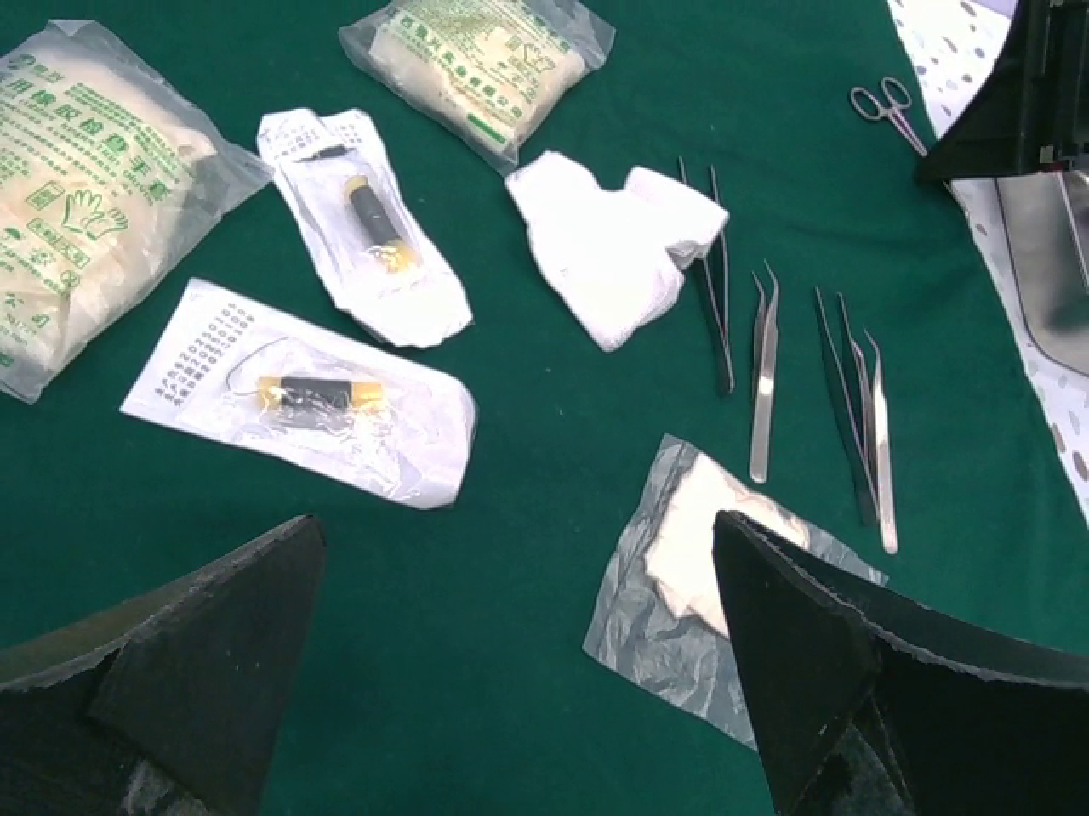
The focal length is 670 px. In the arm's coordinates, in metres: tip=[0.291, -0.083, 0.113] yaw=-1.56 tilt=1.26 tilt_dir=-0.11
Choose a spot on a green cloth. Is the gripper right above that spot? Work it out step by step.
Green cloth: pixel (448, 696)
Where the gripper would land: (424, 584)
Error right in the picture ≈ 0.012 m
Error up in the picture ≈ -0.036 m
Picture right, in the arm's axes = (cos(yaw), sin(yaw)) = (cos(-1.56), sin(-1.56)) = (0.011, -1.000)
Picture up, in the arm's axes = (-sin(yaw), cos(yaw)) = (1.000, 0.011)
Move = error right × picture right + error up × picture up = 0.012 × (0.011, -1.000) + (-0.036) × (1.000, 0.011) = (-0.036, -0.012) m
Goal = tip + move = (0.291, -0.083) + (-0.036, -0.012) = (0.255, -0.095) m
Distance to move = √((-0.036)² + (-0.012)²) = 0.038 m
Lined up (within 0.02 m)? 0.038 ≥ 0.02, so no
